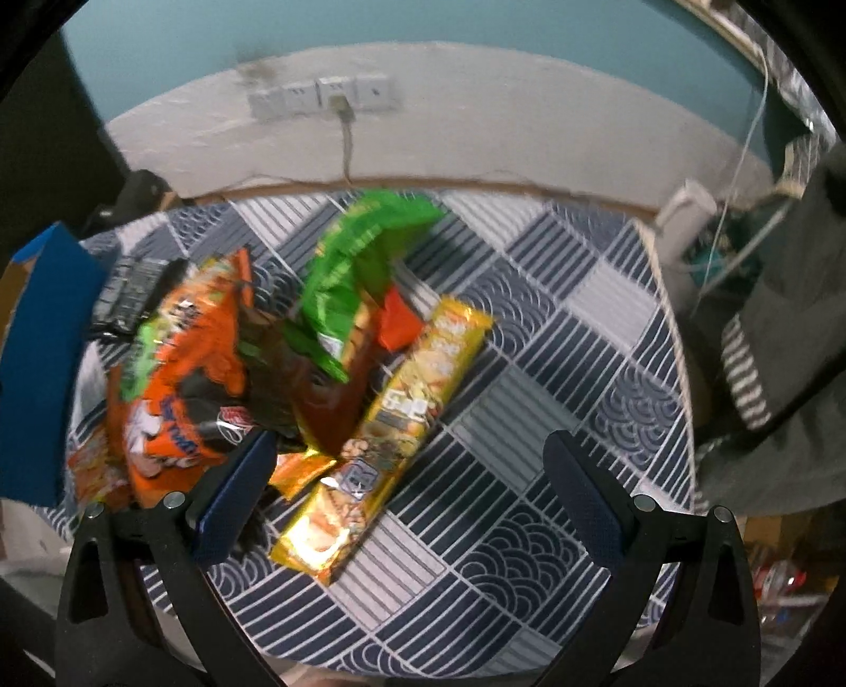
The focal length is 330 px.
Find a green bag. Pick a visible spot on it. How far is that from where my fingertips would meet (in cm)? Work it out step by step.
Where the fingertips would meet: at (412, 431), depth ≈ 12.9 cm
Green bag: at (360, 265), depth ≈ 19.5 cm
Ahead = object depth − fingertip depth = 19.5 − 12.9 = 6.6 cm
Right of the fingertips ≈ -3.1 cm
Down from the fingertips ≈ -8.4 cm
Distance = √(ahead² + right² + down²) = √(6.6² + (-3.1)² + (-8.4)²) = 11.1 cm
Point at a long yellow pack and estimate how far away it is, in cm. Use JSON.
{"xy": [392, 434], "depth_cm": 19.5}
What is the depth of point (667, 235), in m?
0.650
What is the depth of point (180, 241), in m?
0.278
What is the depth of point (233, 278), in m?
0.187
